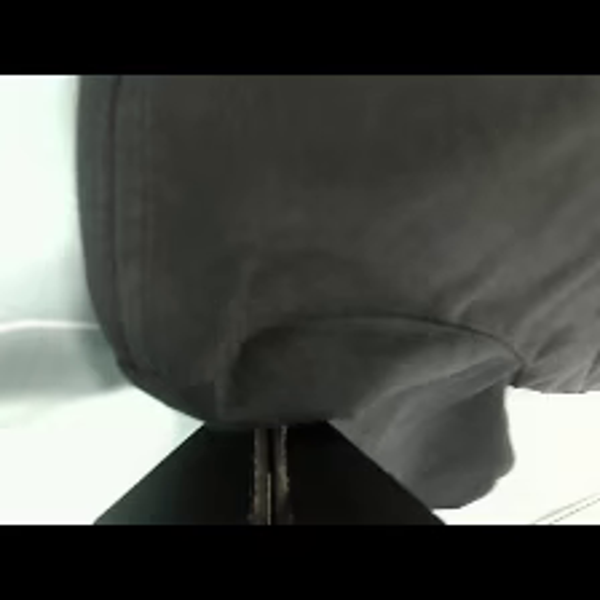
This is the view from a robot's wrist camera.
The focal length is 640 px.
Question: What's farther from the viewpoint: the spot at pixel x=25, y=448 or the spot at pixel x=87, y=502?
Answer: the spot at pixel x=87, y=502

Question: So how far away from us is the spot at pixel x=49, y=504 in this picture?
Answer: 0.159 m

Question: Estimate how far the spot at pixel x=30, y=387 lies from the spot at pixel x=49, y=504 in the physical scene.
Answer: 0.041 m

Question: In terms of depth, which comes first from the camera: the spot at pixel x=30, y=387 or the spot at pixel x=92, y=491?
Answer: the spot at pixel x=30, y=387

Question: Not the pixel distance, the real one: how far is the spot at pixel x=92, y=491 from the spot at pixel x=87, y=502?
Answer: 0.004 m

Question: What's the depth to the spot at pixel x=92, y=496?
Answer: 0.166 m

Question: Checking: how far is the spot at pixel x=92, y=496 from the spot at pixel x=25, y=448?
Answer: 0.030 m

